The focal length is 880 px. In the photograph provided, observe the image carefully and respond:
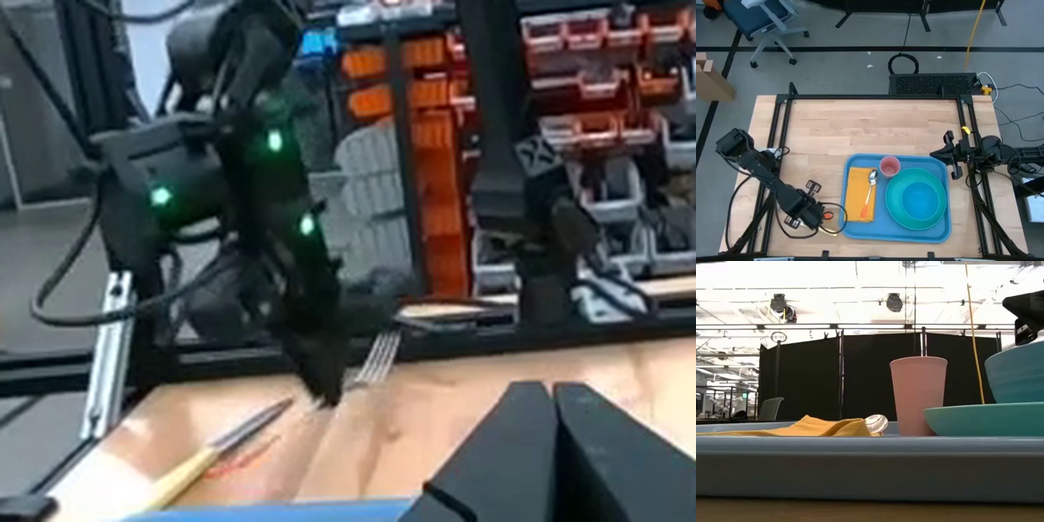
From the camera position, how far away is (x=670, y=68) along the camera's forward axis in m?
2.343

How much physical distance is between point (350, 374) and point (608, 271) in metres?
0.255

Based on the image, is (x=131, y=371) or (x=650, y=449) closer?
(x=650, y=449)

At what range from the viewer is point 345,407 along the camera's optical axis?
694 mm

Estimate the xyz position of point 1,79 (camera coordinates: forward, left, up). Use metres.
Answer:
(5.372, 1.985, 1.056)

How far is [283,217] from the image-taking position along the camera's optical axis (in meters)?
0.560

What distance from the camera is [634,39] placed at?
2.313 meters

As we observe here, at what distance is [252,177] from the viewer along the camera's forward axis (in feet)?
1.812

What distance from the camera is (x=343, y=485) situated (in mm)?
565

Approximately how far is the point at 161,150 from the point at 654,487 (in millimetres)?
495

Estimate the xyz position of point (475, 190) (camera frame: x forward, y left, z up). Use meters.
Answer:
(0.723, -0.108, 0.059)

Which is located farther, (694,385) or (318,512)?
(694,385)

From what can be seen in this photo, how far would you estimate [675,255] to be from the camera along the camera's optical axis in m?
2.418

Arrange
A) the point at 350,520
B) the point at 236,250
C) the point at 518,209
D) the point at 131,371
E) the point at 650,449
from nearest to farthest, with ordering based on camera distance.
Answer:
1. the point at 650,449
2. the point at 350,520
3. the point at 236,250
4. the point at 518,209
5. the point at 131,371

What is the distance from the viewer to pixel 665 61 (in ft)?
7.694

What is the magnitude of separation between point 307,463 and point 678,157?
2.014m

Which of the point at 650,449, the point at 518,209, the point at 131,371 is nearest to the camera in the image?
the point at 650,449

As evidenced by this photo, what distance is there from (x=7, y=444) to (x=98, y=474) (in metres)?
2.663

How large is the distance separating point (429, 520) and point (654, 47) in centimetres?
247.9

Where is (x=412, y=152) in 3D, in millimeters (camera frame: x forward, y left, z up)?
(2770, -216, 343)

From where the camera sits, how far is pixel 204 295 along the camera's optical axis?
549 millimetres

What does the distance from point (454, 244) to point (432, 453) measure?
222.5 cm

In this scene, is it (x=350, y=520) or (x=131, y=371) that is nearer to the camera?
(x=350, y=520)
